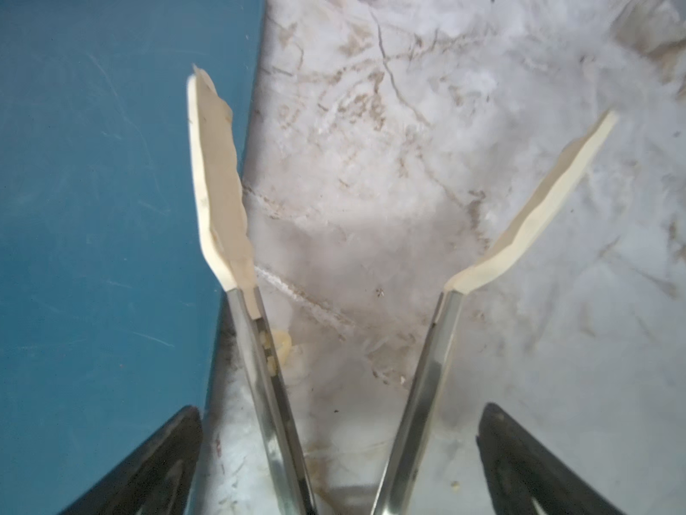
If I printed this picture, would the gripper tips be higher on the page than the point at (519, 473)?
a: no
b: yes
b
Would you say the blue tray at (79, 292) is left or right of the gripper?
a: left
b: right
a
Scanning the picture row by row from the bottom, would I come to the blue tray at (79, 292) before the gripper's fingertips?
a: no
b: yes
a
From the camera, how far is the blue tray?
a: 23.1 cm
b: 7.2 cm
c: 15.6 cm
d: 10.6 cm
c
